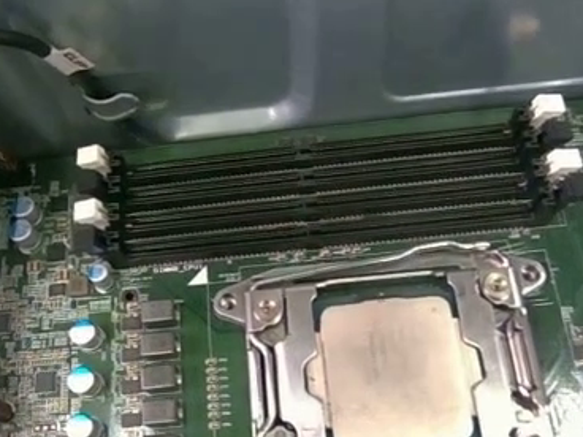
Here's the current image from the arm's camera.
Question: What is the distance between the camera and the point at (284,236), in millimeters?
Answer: about 207 mm

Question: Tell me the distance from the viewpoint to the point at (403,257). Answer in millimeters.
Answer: about 201 mm

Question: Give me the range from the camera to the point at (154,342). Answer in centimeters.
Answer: about 18.8 cm

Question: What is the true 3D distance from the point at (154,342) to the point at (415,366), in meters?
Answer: about 0.078 m

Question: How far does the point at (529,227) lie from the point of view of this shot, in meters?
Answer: about 0.208 m

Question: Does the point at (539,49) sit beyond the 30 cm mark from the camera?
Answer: nope

